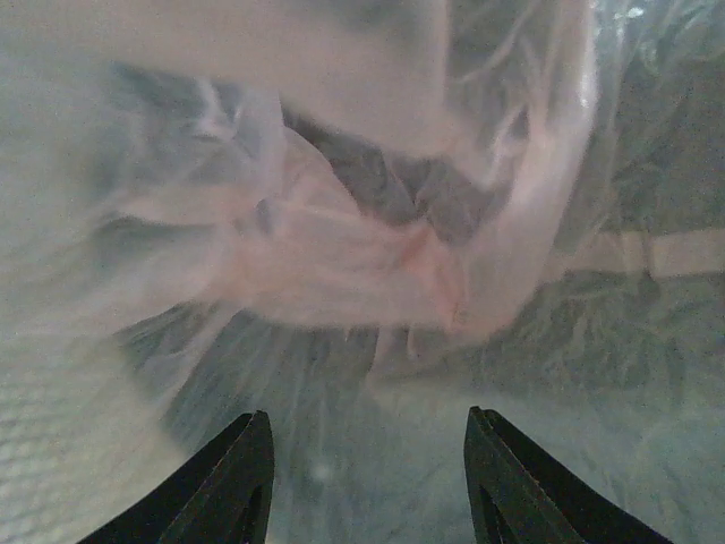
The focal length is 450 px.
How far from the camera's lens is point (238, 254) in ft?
0.362

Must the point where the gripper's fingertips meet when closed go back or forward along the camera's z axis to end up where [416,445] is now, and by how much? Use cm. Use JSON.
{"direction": "forward", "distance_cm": 2.8}

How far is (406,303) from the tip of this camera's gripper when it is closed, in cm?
3.3

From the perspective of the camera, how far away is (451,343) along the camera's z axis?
0.114 meters

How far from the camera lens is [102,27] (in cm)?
9.8

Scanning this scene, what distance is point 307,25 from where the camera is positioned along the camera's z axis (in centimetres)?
9.3

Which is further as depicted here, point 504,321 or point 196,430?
point 196,430

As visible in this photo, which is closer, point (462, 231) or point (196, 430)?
point (462, 231)

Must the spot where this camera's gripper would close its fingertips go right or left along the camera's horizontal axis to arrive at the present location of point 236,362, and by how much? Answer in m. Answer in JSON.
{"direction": "left", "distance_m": 0.037}

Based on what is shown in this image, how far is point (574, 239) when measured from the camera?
3.97 inches

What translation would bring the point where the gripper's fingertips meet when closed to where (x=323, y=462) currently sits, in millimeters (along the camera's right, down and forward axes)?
(-13, 19, 32)

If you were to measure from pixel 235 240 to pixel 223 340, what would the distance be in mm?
30

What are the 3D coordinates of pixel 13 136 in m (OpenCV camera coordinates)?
(-0.087, -0.034, 0.108)

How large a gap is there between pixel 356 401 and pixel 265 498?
3.9 cm

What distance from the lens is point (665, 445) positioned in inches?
4.55

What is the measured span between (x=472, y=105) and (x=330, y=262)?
0.048 metres

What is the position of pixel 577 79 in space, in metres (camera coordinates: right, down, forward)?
(0.043, -0.040, 0.090)

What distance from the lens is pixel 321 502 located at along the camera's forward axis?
0.129 metres

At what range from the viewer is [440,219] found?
104 millimetres

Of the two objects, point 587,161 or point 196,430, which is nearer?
point 587,161

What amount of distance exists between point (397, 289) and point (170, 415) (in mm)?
79

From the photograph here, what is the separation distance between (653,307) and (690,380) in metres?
0.023

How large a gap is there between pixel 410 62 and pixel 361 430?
9.4 centimetres

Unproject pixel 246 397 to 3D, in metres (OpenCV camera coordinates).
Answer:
(-0.034, 0.034, 0.126)

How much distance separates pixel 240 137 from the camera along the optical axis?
0.102m
